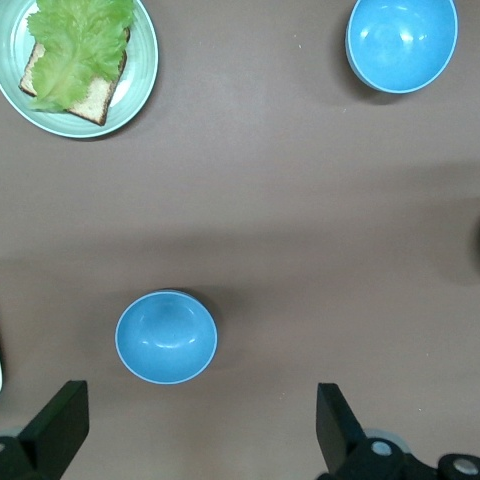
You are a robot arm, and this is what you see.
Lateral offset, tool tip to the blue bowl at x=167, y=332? 8.0cm to the left.
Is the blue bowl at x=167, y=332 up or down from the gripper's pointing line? Down.
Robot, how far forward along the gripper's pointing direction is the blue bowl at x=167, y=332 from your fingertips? 38.9cm.
